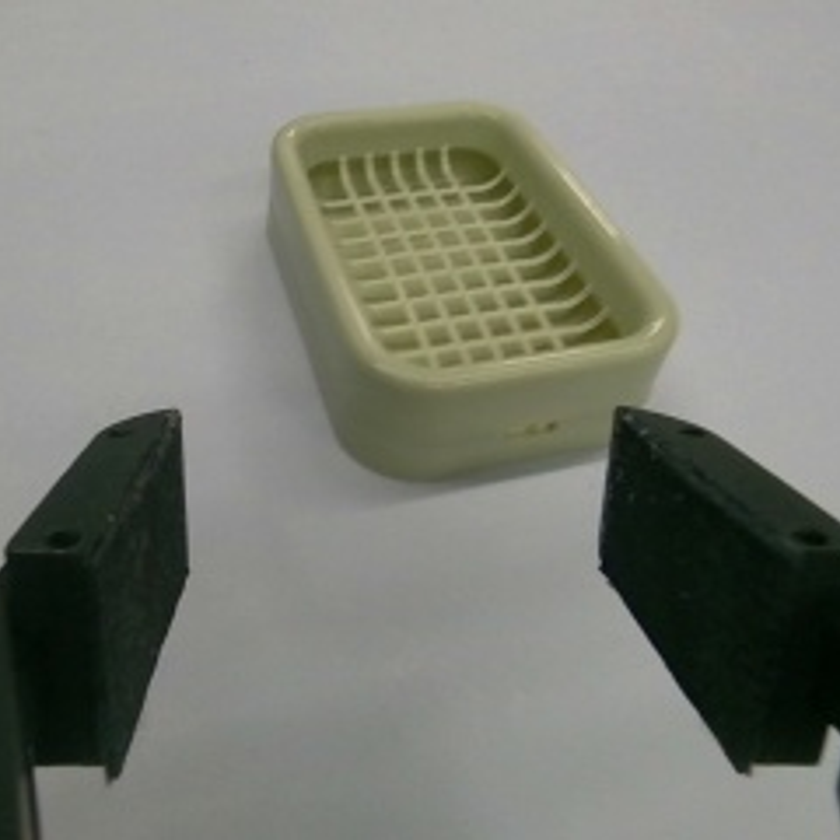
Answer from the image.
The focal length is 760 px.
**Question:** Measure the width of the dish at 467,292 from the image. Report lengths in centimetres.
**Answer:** ~9.1 cm

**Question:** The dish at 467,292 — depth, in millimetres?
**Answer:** ~215 mm

